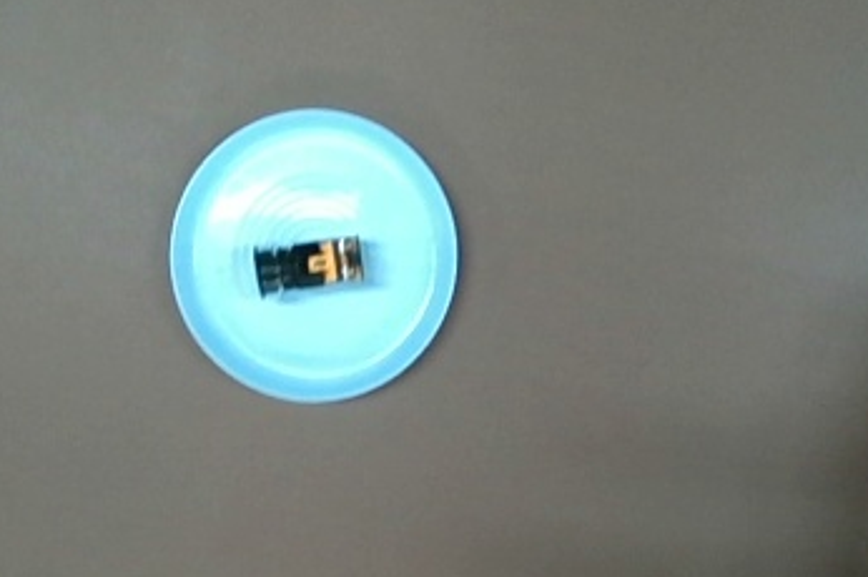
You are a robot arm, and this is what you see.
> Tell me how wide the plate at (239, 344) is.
18.8 centimeters
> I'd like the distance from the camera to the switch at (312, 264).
60.2 centimeters
